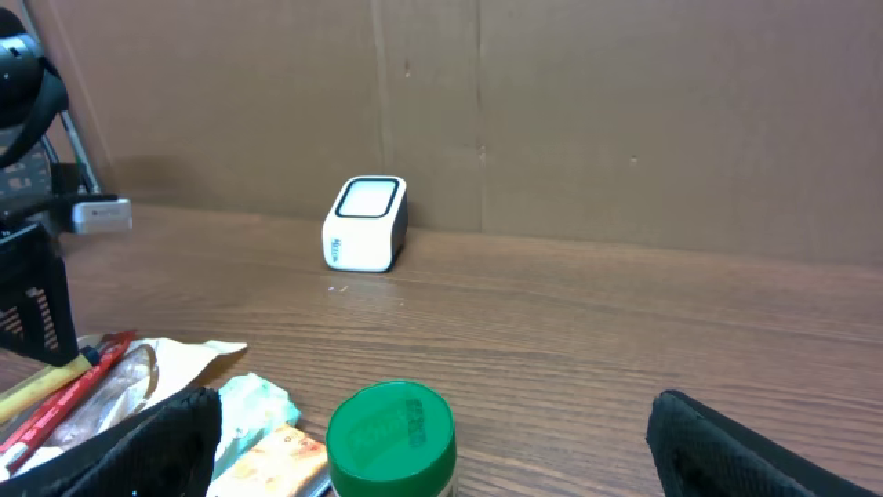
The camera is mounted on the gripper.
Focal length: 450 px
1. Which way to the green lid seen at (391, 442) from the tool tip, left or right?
left
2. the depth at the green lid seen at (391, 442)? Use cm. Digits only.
22.0
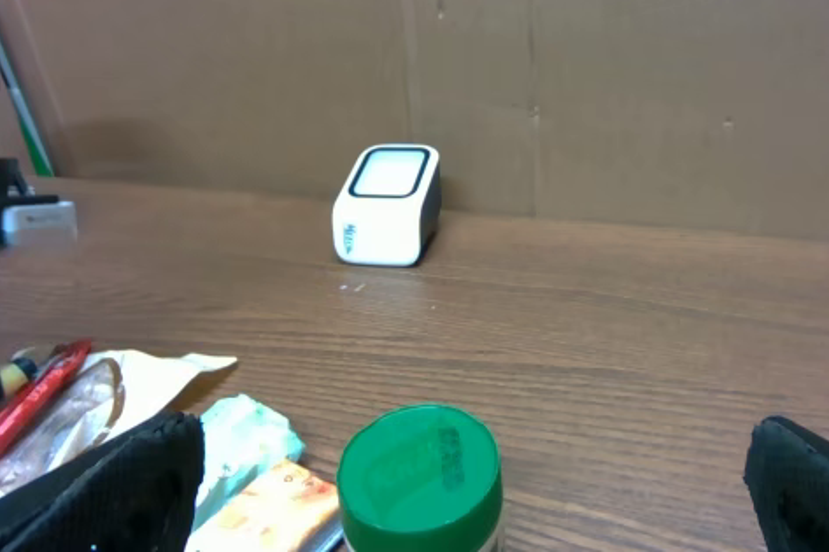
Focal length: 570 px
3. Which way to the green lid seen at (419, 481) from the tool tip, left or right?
left
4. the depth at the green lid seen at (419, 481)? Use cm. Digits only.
22.1
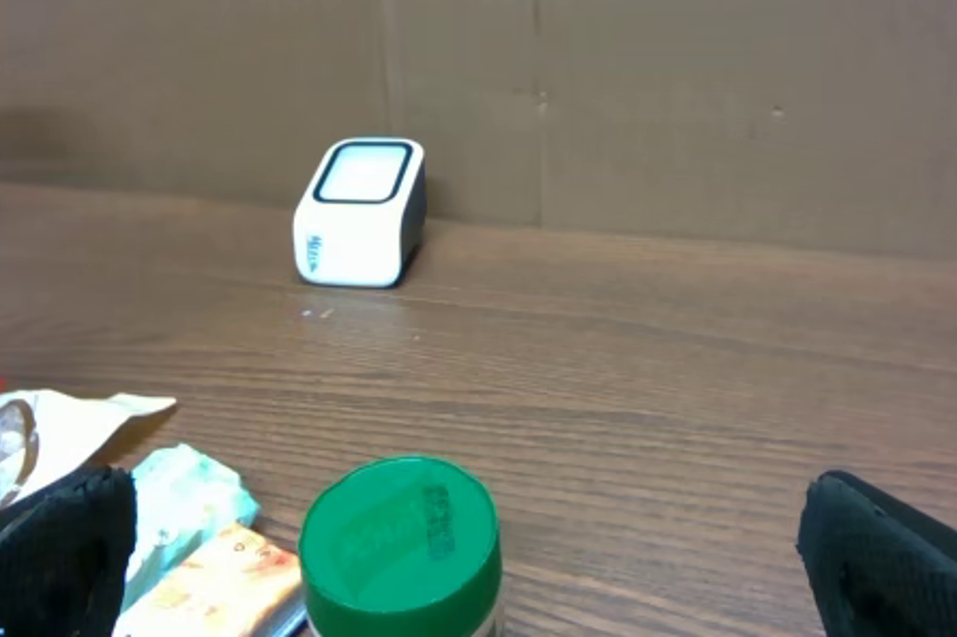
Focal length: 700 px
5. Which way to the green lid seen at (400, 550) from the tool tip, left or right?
left
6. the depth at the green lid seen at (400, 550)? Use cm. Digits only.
22.1
